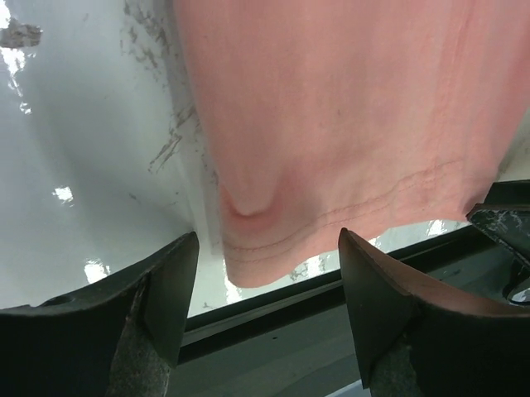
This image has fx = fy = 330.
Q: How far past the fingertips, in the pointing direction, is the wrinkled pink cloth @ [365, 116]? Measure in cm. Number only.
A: 3.9
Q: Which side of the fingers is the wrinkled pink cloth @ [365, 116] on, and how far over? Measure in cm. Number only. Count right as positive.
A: 4.4
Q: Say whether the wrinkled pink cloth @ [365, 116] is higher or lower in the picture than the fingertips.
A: higher
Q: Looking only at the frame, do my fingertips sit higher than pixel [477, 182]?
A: no
